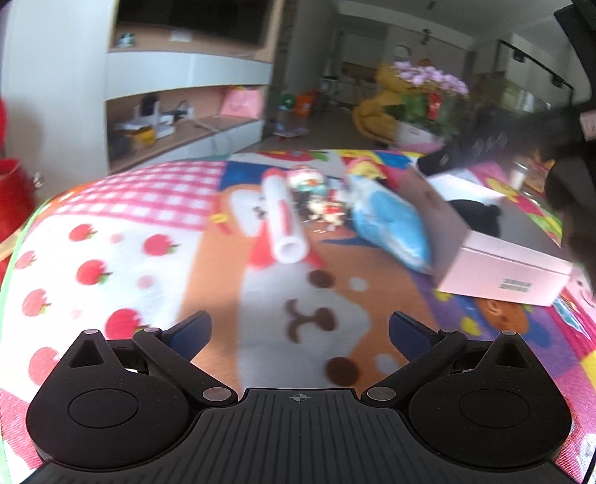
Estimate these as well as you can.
the open pink box @ (x=499, y=268) range from camera - 8.5 inches.
foreground pick, the spot at pixel (x=182, y=311) vs the blue packet @ (x=391, y=231) - The spot at pixel (x=182, y=311).
the colourful cartoon mat @ (x=130, y=231) camera depth - 8.8 inches.
depth of the spot at pixel (x=405, y=337) - 4.5 inches.
depth of the spot at pixel (x=415, y=377) - 2.6 inches.
